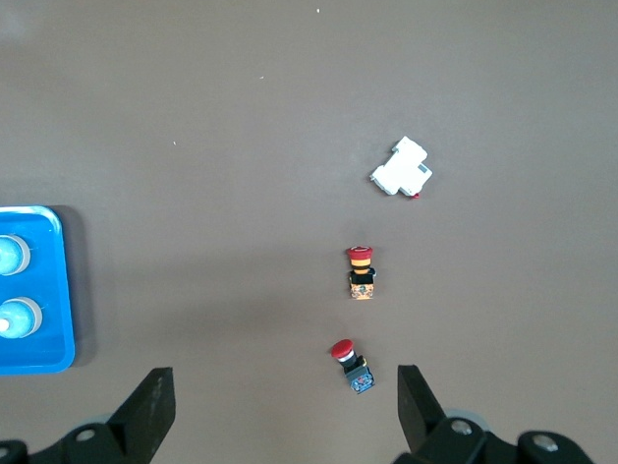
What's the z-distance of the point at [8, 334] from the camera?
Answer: 57.9 cm
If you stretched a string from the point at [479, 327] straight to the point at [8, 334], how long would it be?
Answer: 73.3 cm
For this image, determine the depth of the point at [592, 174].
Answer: 57.1 cm
